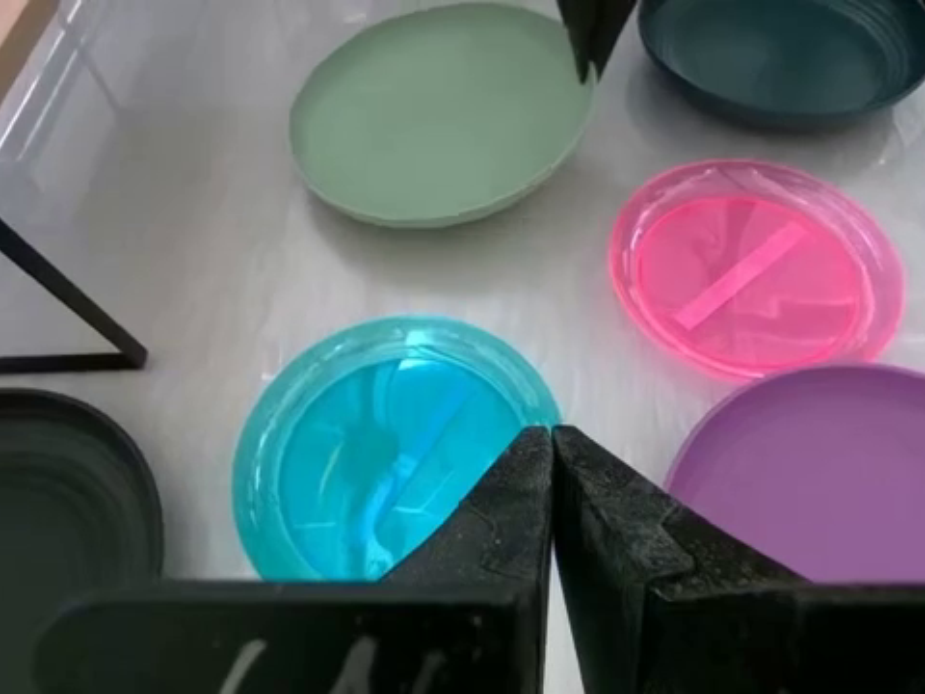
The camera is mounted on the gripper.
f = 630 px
Query: To reach the translucent pink plate at (756, 276), which way would the black plate at (16, 500) need to slide across the image, right or left?
A. right
B. left
Result: A. right
Query: On the screen, which way vertically is the black plate at (16, 500) from the translucent pink plate at (756, 276)? Up or down?
A. down
B. up
Result: A. down
Query: Judging by the photo, is the smaller plate at (394, 411) left of the gripper fingertips or right of them?
A. left
B. right
Result: A. left
Query: vertically in the picture, does the translucent pink plate at (756, 276) go down or up to reach the smaller plate at (394, 411)?
A. down
B. up
Result: A. down
